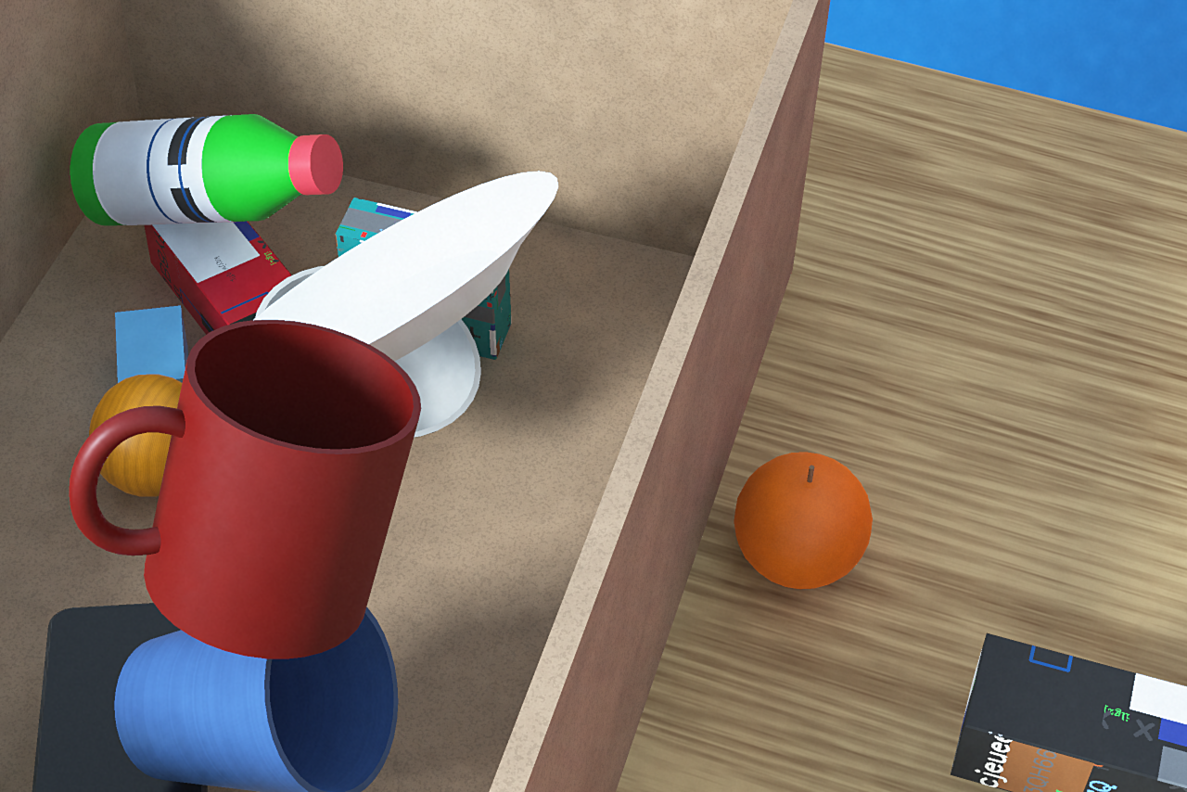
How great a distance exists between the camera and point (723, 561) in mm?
1049

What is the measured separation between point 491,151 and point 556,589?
27.1 centimetres

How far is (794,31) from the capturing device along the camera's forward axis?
3.203 ft

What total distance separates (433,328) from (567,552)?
179 mm

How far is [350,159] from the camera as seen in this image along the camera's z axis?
120.8 cm

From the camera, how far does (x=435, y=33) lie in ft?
3.67

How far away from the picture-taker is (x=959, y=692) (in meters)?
1.00

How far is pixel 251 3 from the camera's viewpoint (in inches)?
44.99

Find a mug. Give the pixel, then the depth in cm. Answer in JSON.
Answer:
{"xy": [260, 502], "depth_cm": 76.2}

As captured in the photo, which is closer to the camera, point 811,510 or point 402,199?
point 811,510

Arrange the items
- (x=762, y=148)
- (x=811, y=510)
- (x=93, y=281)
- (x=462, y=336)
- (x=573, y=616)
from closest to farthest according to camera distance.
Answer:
1. (x=573, y=616)
2. (x=762, y=148)
3. (x=811, y=510)
4. (x=462, y=336)
5. (x=93, y=281)

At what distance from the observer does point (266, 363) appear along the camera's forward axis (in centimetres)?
82.6

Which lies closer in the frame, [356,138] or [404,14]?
[404,14]

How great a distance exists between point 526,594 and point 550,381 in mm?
138

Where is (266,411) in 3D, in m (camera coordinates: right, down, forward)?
(-0.129, 0.006, 0.840)

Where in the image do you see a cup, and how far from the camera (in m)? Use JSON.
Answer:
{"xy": [228, 721], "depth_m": 0.824}

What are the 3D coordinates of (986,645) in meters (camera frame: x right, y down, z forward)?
(0.166, 0.106, 0.895)

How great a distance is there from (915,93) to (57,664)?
0.63m

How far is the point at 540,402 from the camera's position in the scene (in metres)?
1.11
